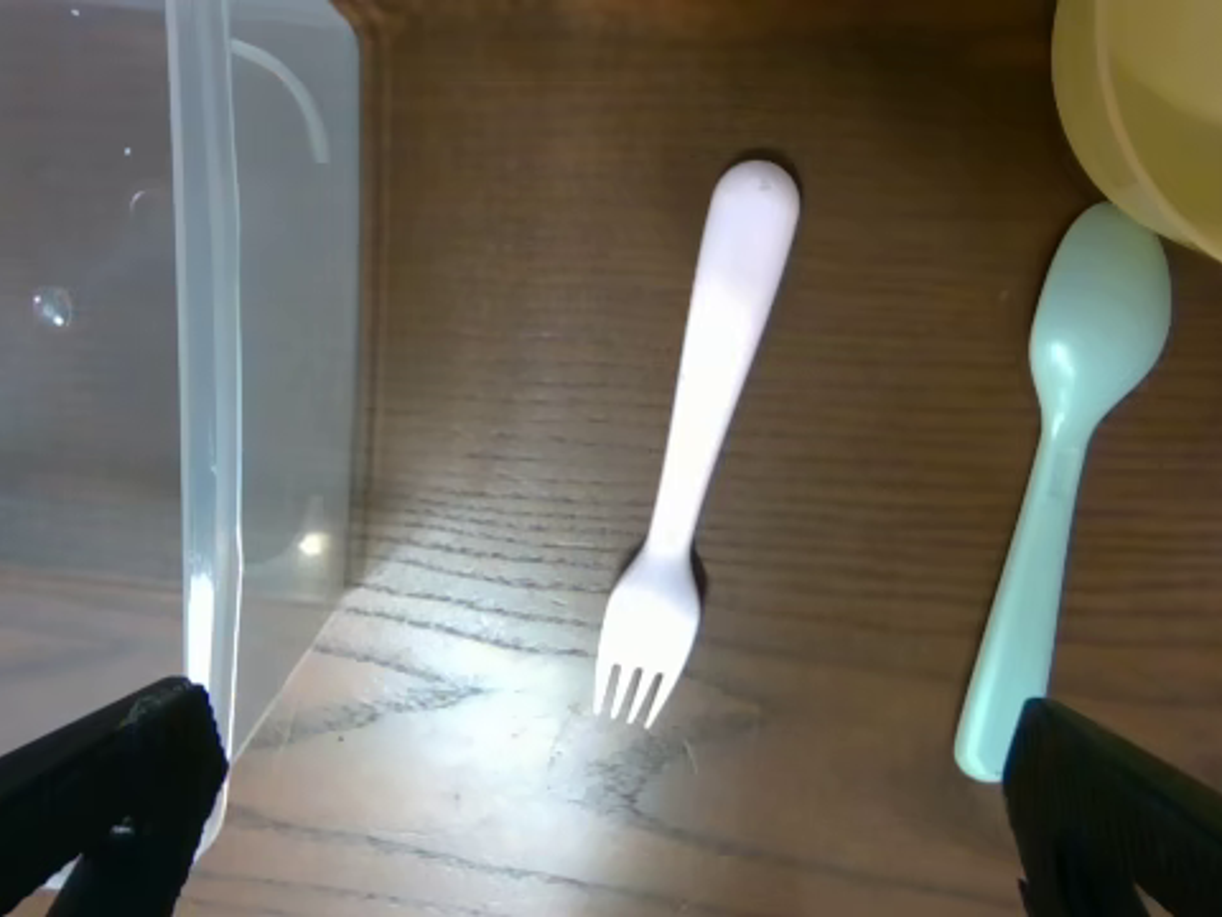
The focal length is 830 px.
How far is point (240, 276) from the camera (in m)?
0.220
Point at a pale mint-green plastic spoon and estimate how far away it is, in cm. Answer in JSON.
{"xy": [1103, 301], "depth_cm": 20.1}
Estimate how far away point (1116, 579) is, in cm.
22.3
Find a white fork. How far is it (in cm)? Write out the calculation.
Position in the image: (650, 622)
Endpoints: (626, 721), (763, 162)
Size in pixels = √((763 - 626)² + (721 - 162)²) = 576 px
Actual size ≈ 15.8 cm
Distance = focal length × actual size / size in pixels = 830 × 15.8 / 576 = 22.8 cm
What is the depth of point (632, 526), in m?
0.229
